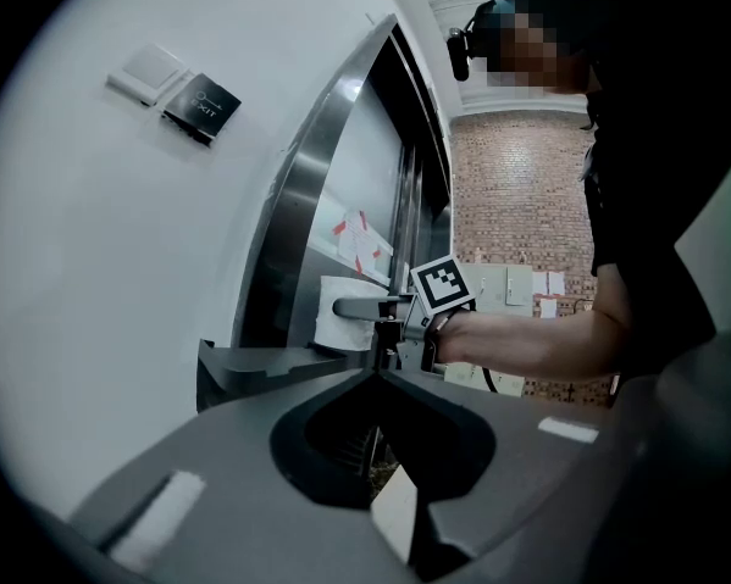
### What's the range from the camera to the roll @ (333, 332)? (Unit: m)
0.263 m

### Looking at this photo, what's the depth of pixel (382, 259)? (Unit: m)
1.044 m

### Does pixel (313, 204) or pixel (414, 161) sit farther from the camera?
pixel (414, 161)

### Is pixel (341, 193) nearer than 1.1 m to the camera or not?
yes

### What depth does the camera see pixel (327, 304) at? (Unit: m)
0.264 m

